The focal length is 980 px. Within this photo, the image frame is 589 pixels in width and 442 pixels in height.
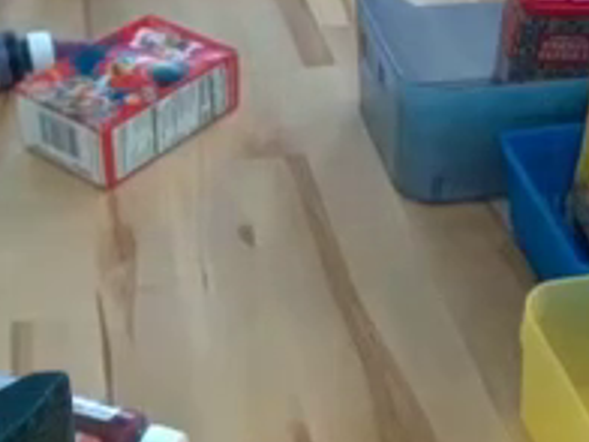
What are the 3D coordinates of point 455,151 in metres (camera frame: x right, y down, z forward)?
(0.088, -0.037, 0.533)

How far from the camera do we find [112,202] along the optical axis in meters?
0.560

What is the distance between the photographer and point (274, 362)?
470 millimetres

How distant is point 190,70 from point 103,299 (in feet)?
0.544

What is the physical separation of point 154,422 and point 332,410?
81 millimetres

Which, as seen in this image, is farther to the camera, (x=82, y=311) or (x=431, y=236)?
(x=431, y=236)

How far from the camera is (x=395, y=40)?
1.822 feet

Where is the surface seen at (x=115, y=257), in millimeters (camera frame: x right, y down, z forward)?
(-95, 20, 525)

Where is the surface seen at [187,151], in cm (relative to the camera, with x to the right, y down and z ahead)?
(-6.4, -4.2, 59.7)

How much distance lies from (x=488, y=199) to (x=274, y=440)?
211 mm

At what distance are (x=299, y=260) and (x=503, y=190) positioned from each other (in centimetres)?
12.7

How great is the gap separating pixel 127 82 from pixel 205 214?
0.096 metres

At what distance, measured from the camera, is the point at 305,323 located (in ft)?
1.609

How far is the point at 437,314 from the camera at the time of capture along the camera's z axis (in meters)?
0.497

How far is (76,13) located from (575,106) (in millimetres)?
376

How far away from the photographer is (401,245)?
53.6cm

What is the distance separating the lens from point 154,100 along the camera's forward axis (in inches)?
22.46

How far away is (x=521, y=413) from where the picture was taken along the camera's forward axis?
44.5 centimetres

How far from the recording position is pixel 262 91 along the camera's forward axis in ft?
2.138
